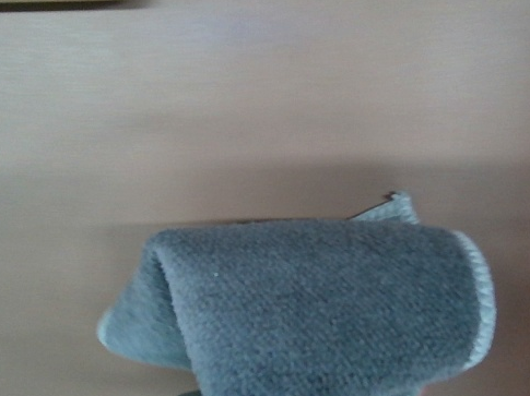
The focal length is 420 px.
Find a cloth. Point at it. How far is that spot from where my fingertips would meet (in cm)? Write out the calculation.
Where the fingertips would meet: pixel (246, 375), depth ≈ 16.4 cm
Cloth: pixel (305, 319), depth ≈ 11.2 cm
Ahead = object depth - fingertip depth = 11.2 - 16.4 = -5.2 cm
Right of the fingertips ≈ 1.9 cm
Down from the fingertips ≈ -3.4 cm
Straight-line distance = √(ahead² + right² + down²) = √((-5.2)² + 1.9² + (-3.4)²) = 6.5 cm
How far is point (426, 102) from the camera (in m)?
0.167
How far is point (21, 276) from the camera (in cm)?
17.6
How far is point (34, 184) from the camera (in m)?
0.168
